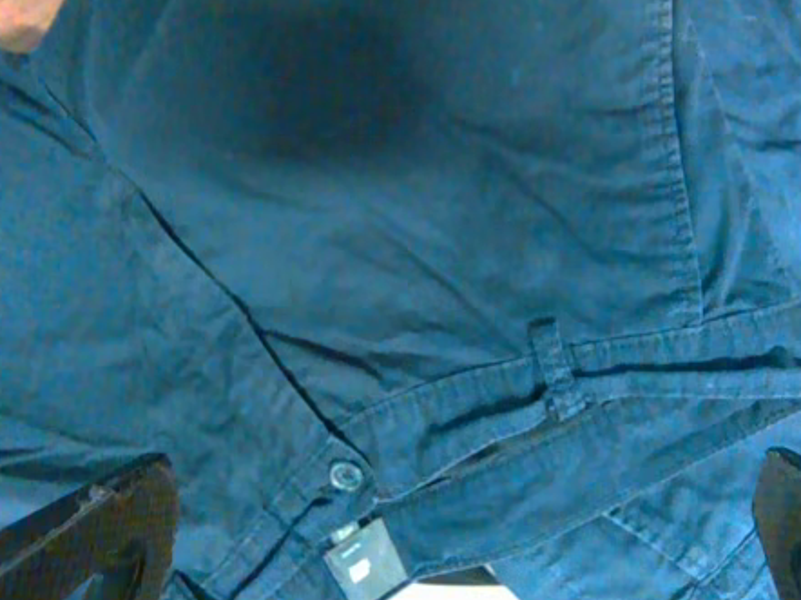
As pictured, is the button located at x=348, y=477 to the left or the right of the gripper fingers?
left
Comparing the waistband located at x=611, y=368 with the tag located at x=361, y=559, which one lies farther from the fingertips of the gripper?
the tag
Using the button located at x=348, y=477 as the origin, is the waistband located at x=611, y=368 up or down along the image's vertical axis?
up
